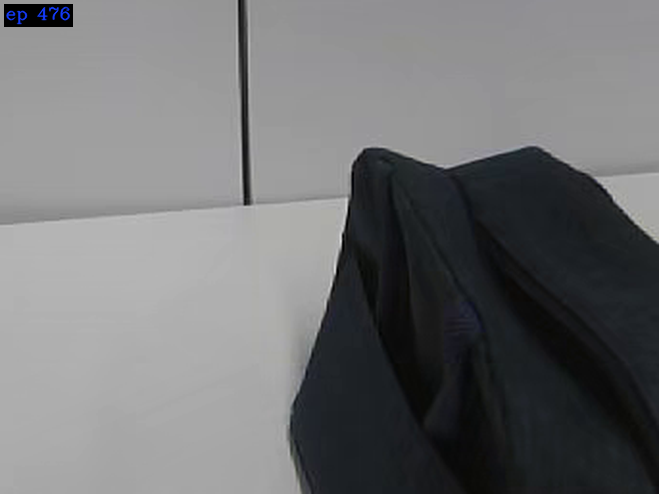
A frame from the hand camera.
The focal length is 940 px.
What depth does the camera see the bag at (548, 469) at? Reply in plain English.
Depth: 23.9 cm.
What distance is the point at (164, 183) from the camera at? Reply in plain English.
Maybe 54.3 cm.
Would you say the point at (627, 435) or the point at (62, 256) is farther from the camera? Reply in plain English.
The more distant is the point at (62, 256).
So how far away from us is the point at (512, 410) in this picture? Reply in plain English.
Roughly 24.9 cm from the viewpoint.
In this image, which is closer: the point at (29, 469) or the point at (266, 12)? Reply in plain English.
Closer: the point at (29, 469)
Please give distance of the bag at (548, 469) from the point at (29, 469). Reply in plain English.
Somewhere around 22.9 cm.
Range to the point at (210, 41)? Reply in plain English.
Depth: 50.2 cm.
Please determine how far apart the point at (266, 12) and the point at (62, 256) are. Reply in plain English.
They're about 16.6 cm apart.
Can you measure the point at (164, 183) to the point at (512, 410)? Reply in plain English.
About 33.6 cm, straight-line.
